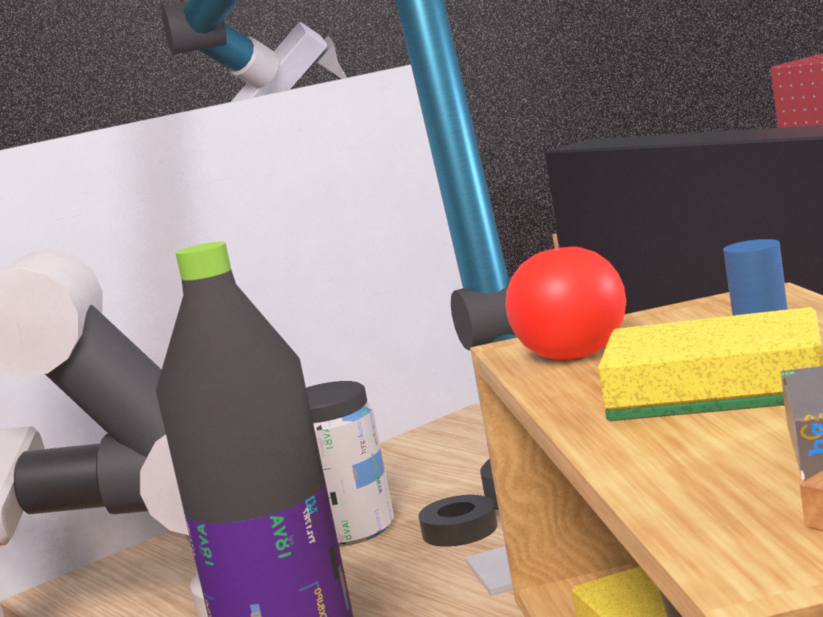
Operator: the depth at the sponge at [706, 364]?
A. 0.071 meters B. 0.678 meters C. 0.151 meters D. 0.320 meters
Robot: B
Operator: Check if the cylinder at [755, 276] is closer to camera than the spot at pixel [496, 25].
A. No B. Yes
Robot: B
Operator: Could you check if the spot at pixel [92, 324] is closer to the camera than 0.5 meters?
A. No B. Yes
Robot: A
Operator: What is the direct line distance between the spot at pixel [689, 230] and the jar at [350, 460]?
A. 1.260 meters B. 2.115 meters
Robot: A
